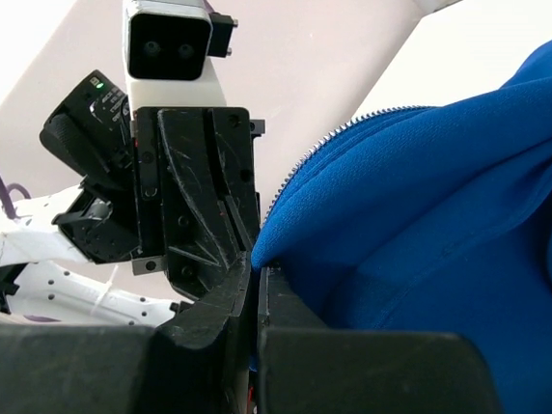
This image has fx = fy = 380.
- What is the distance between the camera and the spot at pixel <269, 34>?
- The camera is separated from the spot at pixel <269, 34> by 77.0 cm.
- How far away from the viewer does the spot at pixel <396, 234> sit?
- By my estimate, the spot at pixel <396, 234> is 13.9 cm from the camera.
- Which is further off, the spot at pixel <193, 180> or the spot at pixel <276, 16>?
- Checking the spot at pixel <193, 180> against the spot at pixel <276, 16>, the farther from the camera turns out to be the spot at pixel <276, 16>.
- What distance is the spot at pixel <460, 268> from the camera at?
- The spot at pixel <460, 268> sits 14.6 cm from the camera.
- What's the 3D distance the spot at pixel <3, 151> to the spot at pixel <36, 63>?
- Measured point to point, the spot at pixel <3, 151> and the spot at pixel <36, 63> are 16.7 cm apart.
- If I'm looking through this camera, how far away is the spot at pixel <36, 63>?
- Seen from the camera, the spot at pixel <36, 63> lies at a depth of 65.7 cm.
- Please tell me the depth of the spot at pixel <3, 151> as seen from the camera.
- The camera depth at the spot at pixel <3, 151> is 66.5 cm.
